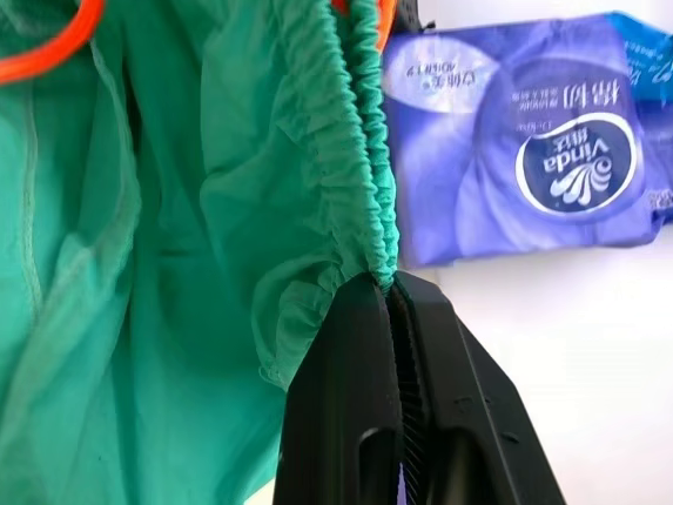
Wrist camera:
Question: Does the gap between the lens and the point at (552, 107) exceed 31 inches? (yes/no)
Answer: No.

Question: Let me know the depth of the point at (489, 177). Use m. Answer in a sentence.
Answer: From the viewpoint of this photo, the point at (489, 177) is 0.469 metres away.

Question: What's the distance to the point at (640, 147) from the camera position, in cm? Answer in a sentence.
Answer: The estimated depth of the point at (640, 147) from the camera is 48.3 centimetres.

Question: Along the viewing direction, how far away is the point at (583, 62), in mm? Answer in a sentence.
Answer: In camera coordinates, the point at (583, 62) has a depth of 483 millimetres.

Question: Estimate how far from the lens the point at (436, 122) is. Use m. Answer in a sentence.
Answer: The camera sees the point at (436, 122) at a depth of 0.472 metres.

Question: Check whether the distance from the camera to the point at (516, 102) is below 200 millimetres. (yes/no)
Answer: No.

